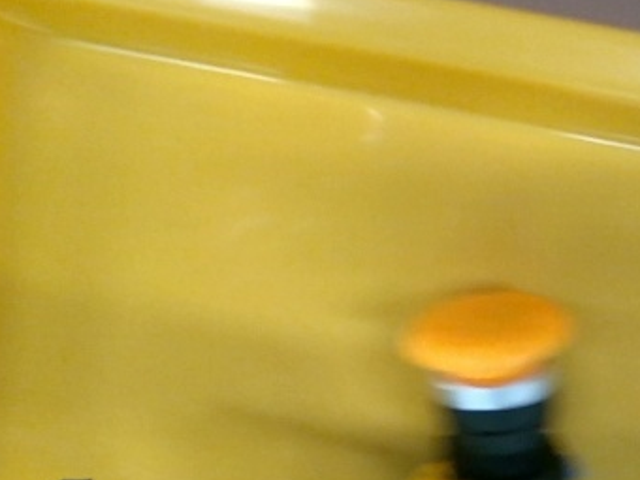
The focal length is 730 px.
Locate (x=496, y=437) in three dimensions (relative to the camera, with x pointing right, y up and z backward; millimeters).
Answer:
(42, -48, -173)

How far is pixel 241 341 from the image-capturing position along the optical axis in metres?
0.206

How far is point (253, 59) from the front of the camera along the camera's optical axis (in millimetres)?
184

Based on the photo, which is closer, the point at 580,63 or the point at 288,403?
the point at 580,63

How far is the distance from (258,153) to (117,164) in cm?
3.9

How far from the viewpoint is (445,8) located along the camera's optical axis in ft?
0.520

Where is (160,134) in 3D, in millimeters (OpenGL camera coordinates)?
(-42, 28, -196)

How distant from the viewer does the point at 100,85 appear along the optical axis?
19.4cm

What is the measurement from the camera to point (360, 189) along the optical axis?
19.2 centimetres

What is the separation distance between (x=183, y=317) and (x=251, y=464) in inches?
1.88

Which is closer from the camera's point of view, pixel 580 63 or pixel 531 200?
pixel 580 63

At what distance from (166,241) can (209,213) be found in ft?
0.049

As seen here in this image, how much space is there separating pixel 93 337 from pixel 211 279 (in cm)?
3.9

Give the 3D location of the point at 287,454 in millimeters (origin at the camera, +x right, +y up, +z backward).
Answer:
(-9, -62, -211)

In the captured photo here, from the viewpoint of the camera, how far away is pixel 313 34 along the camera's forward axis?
16.4 centimetres

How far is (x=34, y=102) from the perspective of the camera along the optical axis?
0.198m

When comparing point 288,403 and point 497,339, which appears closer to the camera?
point 497,339

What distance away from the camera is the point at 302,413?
8.19 inches

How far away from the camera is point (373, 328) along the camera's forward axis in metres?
0.200

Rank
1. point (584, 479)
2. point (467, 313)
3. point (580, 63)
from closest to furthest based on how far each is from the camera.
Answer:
point (580, 63) < point (467, 313) < point (584, 479)

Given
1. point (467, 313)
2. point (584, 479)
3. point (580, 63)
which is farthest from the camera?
point (584, 479)

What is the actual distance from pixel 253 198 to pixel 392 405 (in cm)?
7.0

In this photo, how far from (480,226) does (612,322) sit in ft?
0.146
